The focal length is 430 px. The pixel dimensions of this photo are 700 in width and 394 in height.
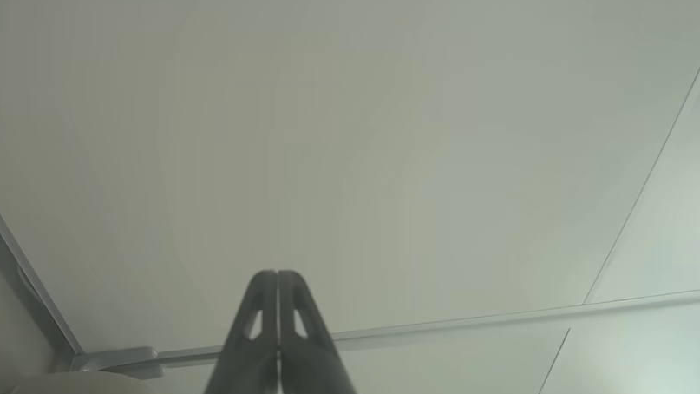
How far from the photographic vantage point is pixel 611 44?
2.098 feet

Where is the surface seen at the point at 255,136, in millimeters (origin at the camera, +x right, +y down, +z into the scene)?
(-141, -90, 631)

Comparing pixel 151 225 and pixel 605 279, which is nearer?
pixel 151 225

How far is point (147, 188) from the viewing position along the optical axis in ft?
2.148

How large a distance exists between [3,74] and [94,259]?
14.01 inches

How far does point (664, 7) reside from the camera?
2.040 feet

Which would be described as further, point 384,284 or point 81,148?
point 384,284

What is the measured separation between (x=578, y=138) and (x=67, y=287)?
37.22 inches

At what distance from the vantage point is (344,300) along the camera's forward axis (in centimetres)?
88.3

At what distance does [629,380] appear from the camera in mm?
1149

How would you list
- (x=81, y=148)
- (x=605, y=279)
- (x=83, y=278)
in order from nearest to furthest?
(x=81, y=148) → (x=83, y=278) → (x=605, y=279)

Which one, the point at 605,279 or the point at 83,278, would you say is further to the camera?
the point at 605,279

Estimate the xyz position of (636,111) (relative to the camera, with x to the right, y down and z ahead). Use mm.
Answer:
(429, -128, 712)

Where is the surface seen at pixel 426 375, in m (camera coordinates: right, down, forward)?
(0.182, 0.429, 1.037)

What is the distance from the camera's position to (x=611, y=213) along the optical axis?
0.833 m

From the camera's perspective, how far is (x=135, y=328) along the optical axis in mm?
849

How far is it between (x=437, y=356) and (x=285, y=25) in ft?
2.594

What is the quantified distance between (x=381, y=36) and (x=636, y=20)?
34.2cm

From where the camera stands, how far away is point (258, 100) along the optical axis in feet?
1.961

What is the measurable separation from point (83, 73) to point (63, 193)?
0.218m

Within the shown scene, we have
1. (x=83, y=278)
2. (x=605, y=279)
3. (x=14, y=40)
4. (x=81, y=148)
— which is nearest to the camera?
(x=14, y=40)

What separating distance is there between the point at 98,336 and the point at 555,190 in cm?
95.4

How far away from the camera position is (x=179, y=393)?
99.9 cm
